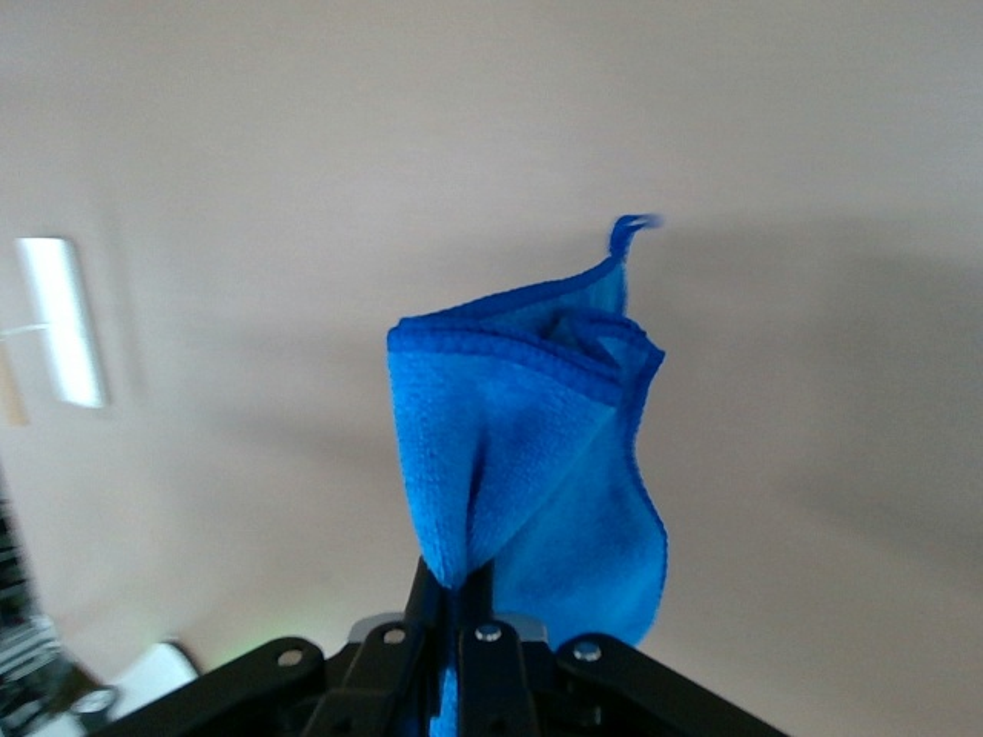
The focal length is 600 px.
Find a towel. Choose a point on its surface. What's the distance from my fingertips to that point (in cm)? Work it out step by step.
Where the fingertips would meet: at (456, 587), depth ≈ 16.4 cm
Towel: at (519, 384), depth ≈ 15.3 cm
Forward = object depth - fingertip depth = 15.3 - 16.4 = -1.1 cm
Right of the fingertips ≈ 1.7 cm
Down from the fingertips ≈ -5.6 cm
Distance = √(forward² + right² + down²) = √((-1.1)² + 1.7² + (-5.6)²) = 6.0 cm
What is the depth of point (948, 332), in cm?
28.6
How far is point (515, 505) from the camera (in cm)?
14.7
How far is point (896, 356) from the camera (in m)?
0.301
